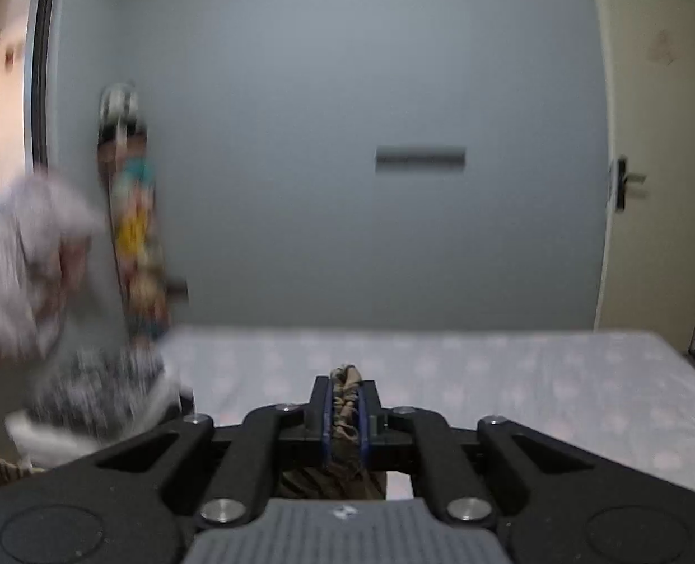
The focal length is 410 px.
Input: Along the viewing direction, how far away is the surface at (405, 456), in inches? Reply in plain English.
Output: The estimated depth of the surface at (405, 456) from the camera is 3.6 inches.
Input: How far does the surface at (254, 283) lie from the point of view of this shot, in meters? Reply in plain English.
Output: The camera sees the surface at (254, 283) at a depth of 2.162 meters.
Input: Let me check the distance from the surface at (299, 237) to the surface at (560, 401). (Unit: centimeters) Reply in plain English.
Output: Going straight from the surface at (299, 237) to the surface at (560, 401) covers 146.8 centimeters.
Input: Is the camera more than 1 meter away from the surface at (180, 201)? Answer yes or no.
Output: yes
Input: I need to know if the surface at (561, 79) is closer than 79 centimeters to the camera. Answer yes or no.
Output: no
